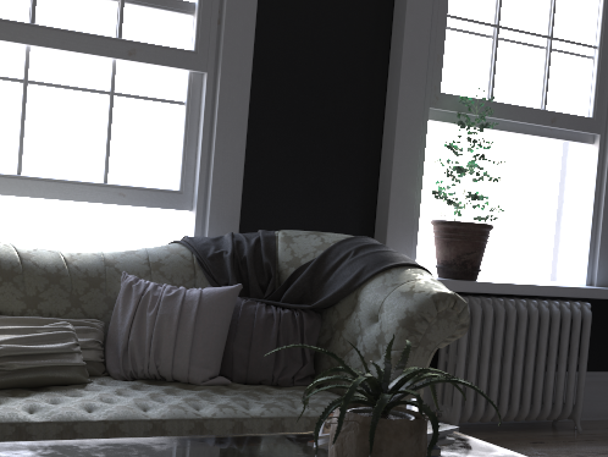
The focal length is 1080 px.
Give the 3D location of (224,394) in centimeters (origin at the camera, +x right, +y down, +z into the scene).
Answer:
(-33, 69, 450)

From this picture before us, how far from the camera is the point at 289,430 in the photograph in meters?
4.22

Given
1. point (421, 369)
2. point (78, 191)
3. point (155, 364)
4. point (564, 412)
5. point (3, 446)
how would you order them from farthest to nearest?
point (564, 412), point (78, 191), point (155, 364), point (3, 446), point (421, 369)

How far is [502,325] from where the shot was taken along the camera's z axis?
6324 millimetres

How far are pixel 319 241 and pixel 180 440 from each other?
2.27m

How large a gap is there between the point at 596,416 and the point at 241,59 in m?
3.48

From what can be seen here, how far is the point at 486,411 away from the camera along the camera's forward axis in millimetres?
6364

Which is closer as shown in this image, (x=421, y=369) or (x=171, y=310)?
(x=421, y=369)

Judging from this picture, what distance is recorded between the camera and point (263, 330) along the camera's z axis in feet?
15.8

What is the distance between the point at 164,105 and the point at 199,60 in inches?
11.6

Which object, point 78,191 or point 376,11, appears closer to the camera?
point 78,191

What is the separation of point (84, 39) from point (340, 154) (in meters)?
1.60

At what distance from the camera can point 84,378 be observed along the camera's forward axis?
438 centimetres

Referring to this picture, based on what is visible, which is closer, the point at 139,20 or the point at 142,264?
the point at 142,264

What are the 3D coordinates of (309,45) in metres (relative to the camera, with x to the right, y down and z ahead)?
(0.03, -1.01, 6.06)

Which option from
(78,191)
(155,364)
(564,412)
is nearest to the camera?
(155,364)

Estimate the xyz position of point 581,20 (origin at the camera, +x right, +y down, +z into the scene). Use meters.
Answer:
(1.78, -1.33, 6.89)

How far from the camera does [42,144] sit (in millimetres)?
5356

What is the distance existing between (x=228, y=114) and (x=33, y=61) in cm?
101

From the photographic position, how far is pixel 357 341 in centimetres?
478

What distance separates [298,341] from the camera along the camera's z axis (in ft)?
15.8

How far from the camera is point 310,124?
609 cm

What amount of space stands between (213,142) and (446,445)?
2887 millimetres
